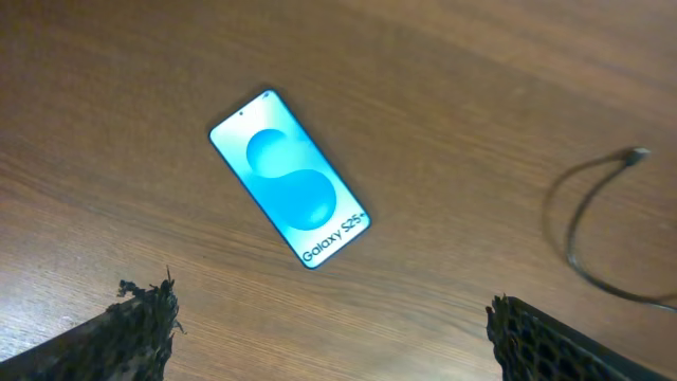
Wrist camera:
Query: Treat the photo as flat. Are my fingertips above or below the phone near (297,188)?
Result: below
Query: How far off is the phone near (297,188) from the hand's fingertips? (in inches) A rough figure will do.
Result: 9
